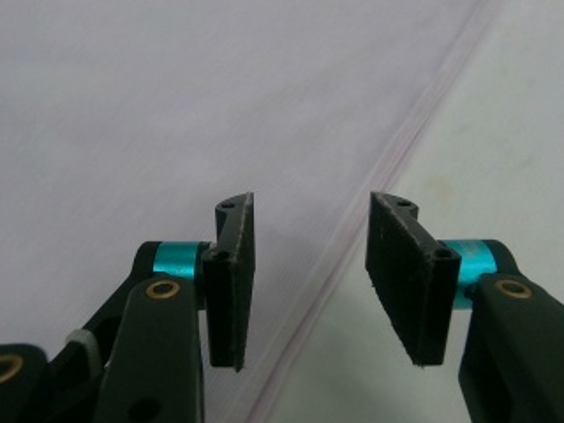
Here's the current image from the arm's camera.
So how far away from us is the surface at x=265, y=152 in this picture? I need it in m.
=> about 0.156 m
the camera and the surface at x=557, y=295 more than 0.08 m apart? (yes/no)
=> yes
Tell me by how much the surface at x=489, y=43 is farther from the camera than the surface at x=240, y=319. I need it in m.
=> about 0.112 m
